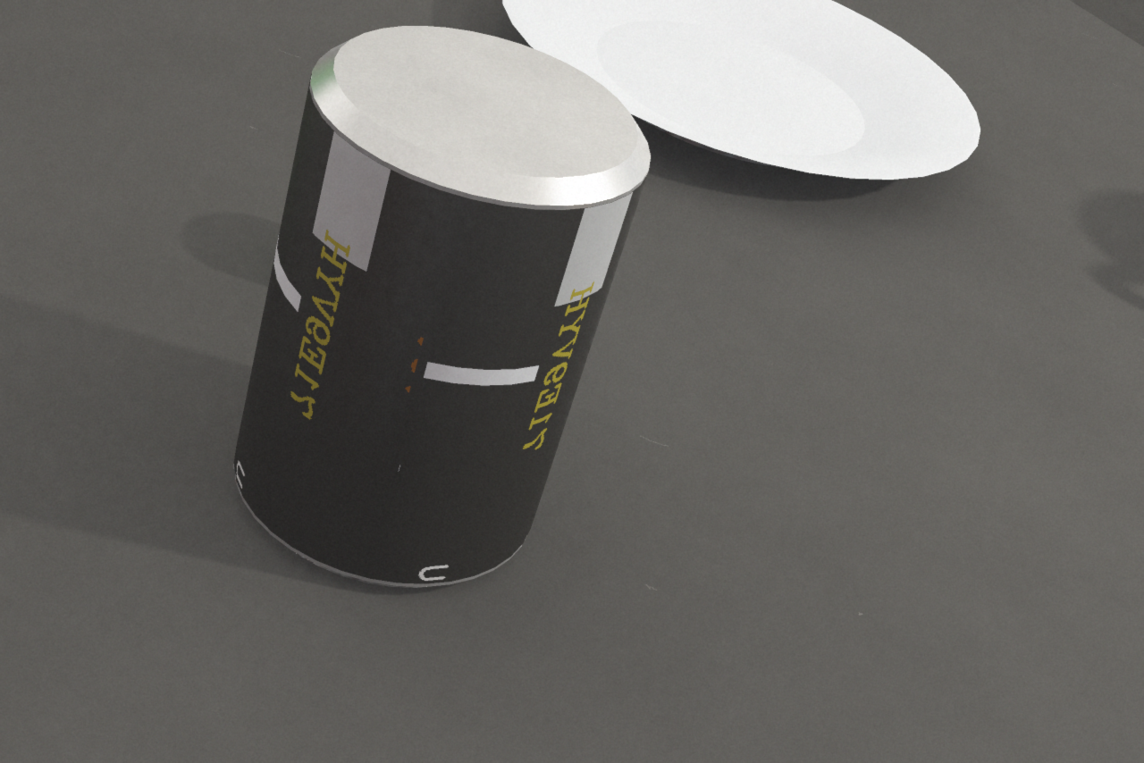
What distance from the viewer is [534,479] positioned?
395 millimetres

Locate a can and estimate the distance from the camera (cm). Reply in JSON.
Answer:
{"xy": [432, 301], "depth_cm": 34.8}

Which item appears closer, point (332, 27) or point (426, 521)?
point (426, 521)

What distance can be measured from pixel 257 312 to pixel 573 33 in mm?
249

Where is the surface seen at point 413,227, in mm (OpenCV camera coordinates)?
(-31, -31, 340)

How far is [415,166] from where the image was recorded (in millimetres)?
335

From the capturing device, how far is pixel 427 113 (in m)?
0.35

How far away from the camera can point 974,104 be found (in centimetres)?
75.4

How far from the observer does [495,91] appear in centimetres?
36.7

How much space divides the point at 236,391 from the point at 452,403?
0.325ft

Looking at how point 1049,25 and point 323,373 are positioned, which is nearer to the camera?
point 323,373

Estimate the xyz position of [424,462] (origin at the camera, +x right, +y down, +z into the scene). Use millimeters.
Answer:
(-32, 17, 371)

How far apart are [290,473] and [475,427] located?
4.6cm

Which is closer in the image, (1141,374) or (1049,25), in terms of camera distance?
(1141,374)

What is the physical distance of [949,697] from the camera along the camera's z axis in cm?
41.8

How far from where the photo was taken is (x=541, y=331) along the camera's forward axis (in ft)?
1.18

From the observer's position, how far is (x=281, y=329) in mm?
373

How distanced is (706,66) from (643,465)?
0.916 ft
